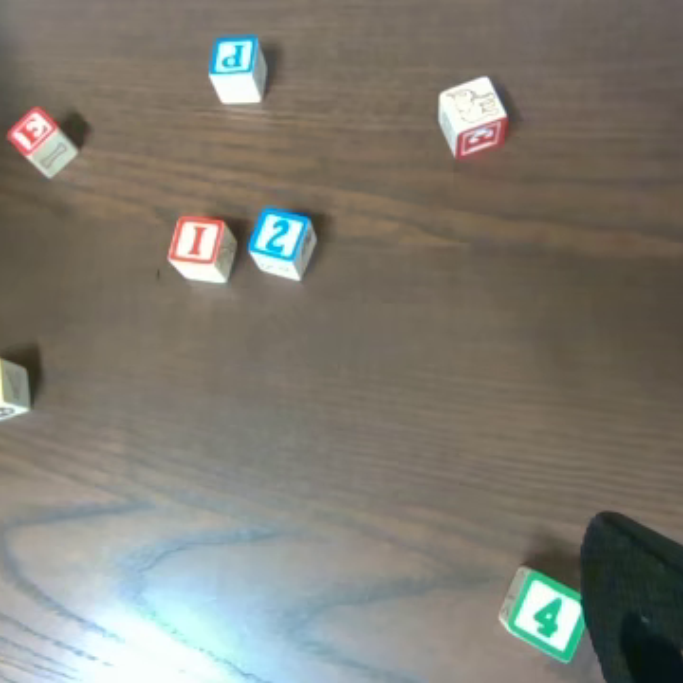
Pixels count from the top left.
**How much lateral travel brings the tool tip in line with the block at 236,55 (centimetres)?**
left 2.6 centimetres

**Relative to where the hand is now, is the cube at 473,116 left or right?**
right

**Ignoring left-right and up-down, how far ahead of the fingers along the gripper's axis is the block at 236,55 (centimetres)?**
37.2 centimetres

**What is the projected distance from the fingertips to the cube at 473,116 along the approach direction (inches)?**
12.0 inches

